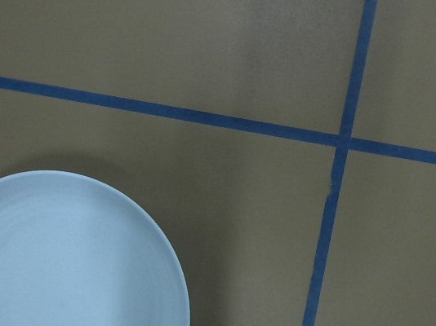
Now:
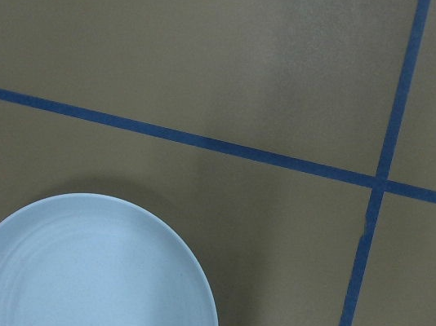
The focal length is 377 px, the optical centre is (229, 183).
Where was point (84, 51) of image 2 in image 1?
[29, 21]
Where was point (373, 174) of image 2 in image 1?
[337, 133]
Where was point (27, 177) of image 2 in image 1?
out of view
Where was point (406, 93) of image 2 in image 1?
[366, 47]
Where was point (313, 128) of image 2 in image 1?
[274, 89]
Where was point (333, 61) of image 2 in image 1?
[291, 17]
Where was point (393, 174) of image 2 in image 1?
[357, 131]
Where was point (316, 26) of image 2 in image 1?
out of view
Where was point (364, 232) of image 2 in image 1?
[330, 192]
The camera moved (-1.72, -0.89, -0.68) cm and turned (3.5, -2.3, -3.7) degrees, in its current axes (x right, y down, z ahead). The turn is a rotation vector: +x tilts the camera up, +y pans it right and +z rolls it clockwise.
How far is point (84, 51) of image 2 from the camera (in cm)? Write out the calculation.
Match in image 1: (29, 21)
Lens distortion: small
Corrected for the turn = (29, 21) rotated by (-3.5, 2.3, 3.7) degrees = (62, 39)
Shift in x = 62 - 84 = -22 px
Pixels from centre = 62 - 229 = -167 px
Depth = (focal length × move right - pixels from centre × move ahead) / shift = (377 × (-1.72) - (-167) × (-0.68)) / (-22) = (-648.44 - 113.56) / (-22) = -762 / (-22) = 34.6 cm
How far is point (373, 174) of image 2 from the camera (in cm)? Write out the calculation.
Match in image 1: (337, 133)
Lens distortion: small
Corrected for the turn = (337, 133) rotated by (-3.5, 2.3, 3.7) degrees = (355, 163)
Shift in x = 355 - 373 = -18 px
Pixels from centre = 355 - 229 = 126 px
Depth = (focal length × move right - pixels from centre × move ahead) / shift = (377 × (-1.72) - 126 × (-0.68)) / (-18) = (-648.44 - (-85.68)) / (-18) = -562.76 / (-18) = 31.3 cm
